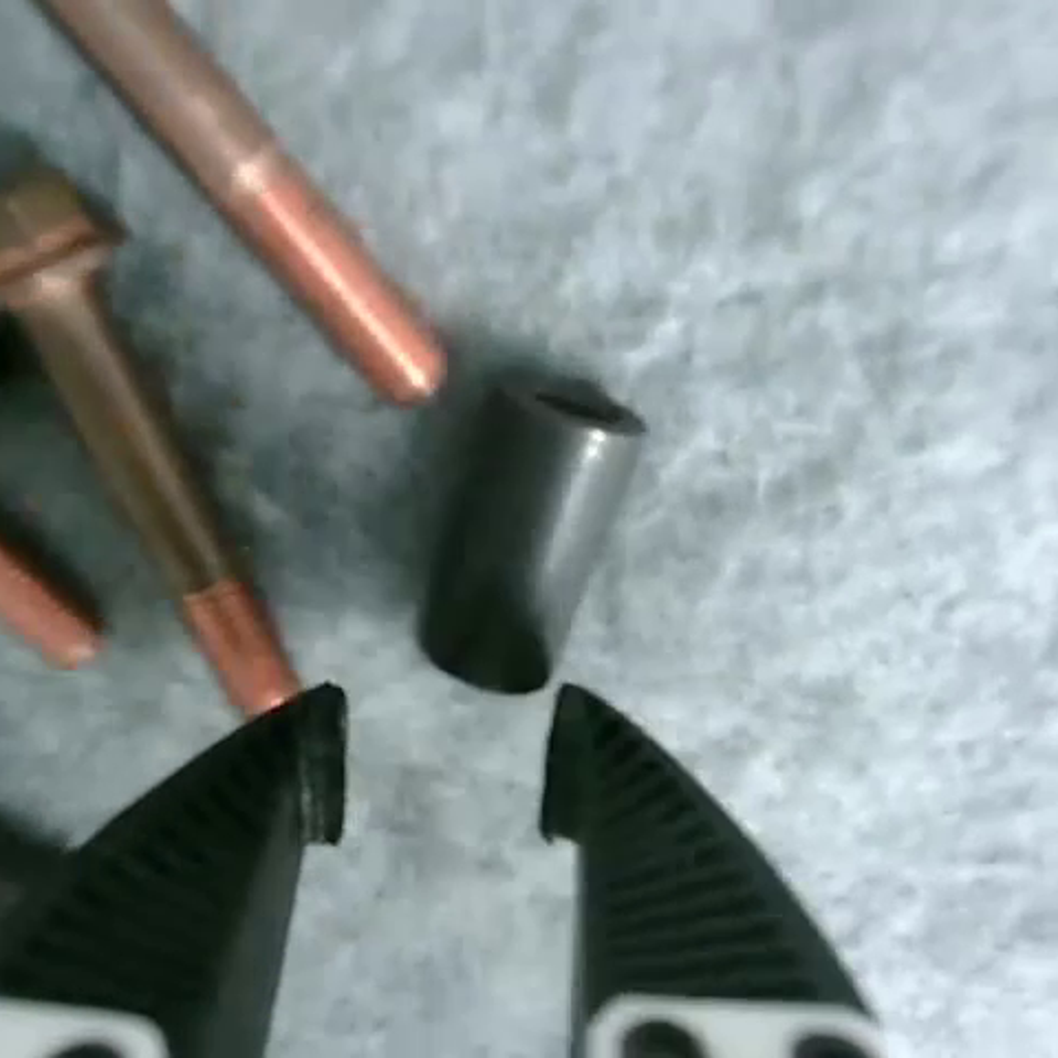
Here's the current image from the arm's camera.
the depth at the sleeve?
=> 11 centimeters
What does the sleeve measure across?
=> 2 centimeters
Give me the range from the camera to the table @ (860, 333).
=> 11 centimeters
